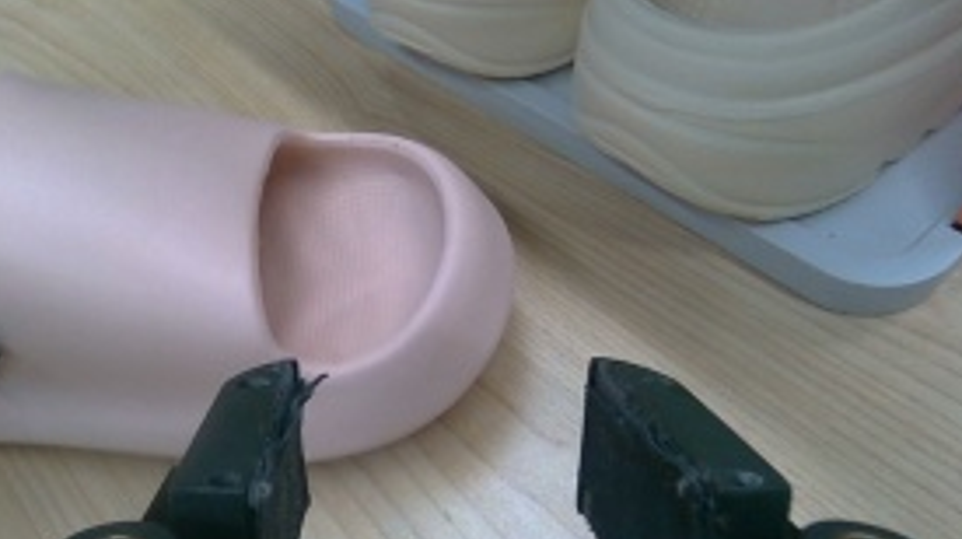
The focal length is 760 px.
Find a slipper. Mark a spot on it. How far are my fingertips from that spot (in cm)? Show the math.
Where the fingertips would meet: pixel (443, 425), depth: about 11.2 cm
Slipper: pixel (166, 246), depth: about 17.4 cm
Ahead = object depth - fingertip depth = 17.4 - 11.2 = 6.2 cm
Right of the fingertips: about -5.9 cm
Down from the fingertips: about -3.7 cm
Total distance = sqrt(ahead^2 + right^2 + down^2) = sqrt(6.2^2 + (-5.9)^2 + (-3.7)^2) = 9.3 cm
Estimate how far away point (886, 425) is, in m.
0.181
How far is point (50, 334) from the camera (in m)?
0.181
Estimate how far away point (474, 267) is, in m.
0.187
